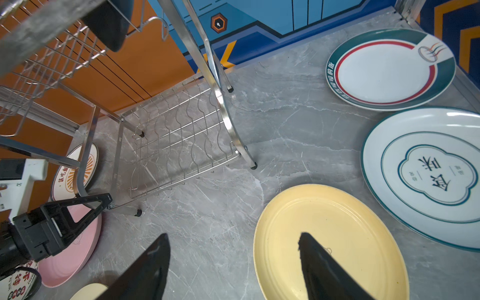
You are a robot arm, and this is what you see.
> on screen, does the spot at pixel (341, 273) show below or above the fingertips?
The spot at pixel (341, 273) appears below the fingertips in the camera image.
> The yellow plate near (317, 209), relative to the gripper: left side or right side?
From what I can see, right.
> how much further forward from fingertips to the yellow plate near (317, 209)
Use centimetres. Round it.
Looks like 15 cm.
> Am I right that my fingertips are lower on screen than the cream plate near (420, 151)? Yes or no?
Yes.
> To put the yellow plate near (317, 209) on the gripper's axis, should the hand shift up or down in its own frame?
Shift down.
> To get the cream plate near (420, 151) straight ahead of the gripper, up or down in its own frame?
Move the gripper down.
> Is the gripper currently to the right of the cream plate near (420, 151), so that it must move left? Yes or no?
no
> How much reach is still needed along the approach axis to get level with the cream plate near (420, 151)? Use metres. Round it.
That'd be 0.18 m.
